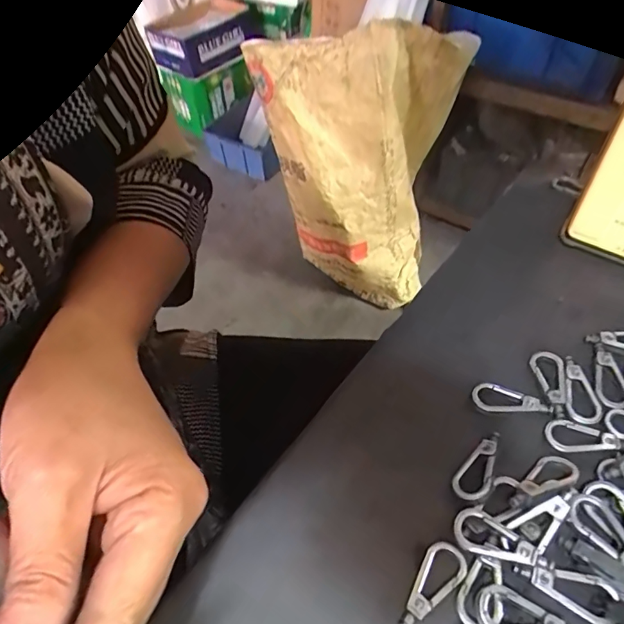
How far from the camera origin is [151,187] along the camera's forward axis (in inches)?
11.76

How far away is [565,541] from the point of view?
0.195 m

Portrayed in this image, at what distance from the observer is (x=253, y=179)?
1507 mm

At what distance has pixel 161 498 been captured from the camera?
0.533ft

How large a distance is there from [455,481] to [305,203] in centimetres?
90.5

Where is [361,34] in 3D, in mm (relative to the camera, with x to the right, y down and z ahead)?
(87, -484, 843)

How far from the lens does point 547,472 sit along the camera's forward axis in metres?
0.211

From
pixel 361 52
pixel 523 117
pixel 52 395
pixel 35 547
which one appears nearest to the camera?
pixel 35 547

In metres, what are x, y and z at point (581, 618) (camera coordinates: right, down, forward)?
(0.099, 0.112, 0.177)

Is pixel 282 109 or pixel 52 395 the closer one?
pixel 52 395

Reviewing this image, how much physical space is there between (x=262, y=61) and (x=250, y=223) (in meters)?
0.666

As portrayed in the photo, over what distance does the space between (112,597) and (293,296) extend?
115.4 cm

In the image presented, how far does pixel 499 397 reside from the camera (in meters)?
0.236

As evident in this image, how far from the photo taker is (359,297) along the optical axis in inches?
47.43

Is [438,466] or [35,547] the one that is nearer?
[35,547]

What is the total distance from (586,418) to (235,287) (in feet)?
3.904

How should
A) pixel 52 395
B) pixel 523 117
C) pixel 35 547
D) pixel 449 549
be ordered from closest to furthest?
pixel 35 547 → pixel 52 395 → pixel 449 549 → pixel 523 117

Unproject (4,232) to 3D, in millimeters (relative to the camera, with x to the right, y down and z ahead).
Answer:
(-130, -34, 205)

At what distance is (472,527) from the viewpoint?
19.6 centimetres

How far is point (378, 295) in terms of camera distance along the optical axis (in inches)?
45.78

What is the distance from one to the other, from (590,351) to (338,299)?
0.989 meters

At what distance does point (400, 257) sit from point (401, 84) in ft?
1.216
